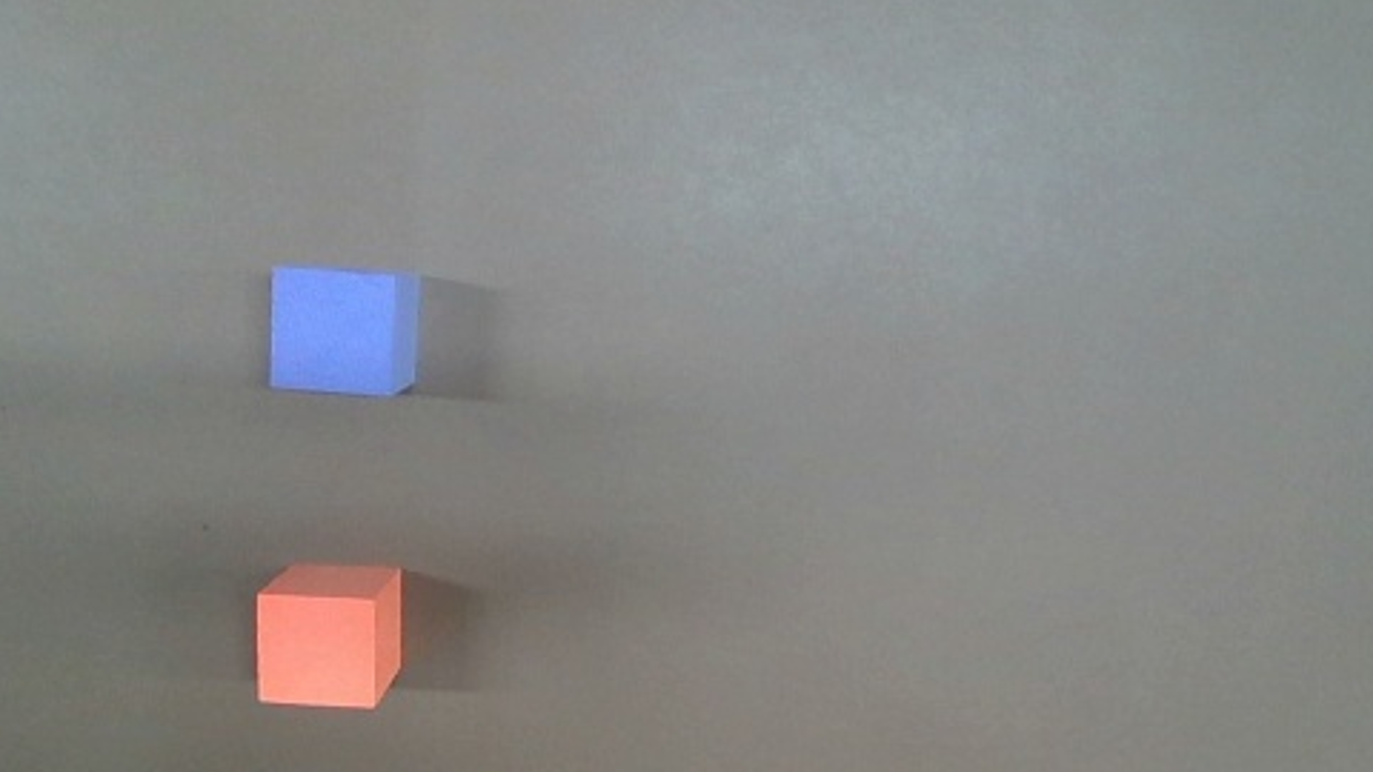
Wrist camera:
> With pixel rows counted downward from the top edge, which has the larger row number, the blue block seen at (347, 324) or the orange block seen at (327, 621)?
The orange block
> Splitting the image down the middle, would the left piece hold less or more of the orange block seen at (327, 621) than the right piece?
More
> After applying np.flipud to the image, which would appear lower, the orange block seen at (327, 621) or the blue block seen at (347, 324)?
The blue block
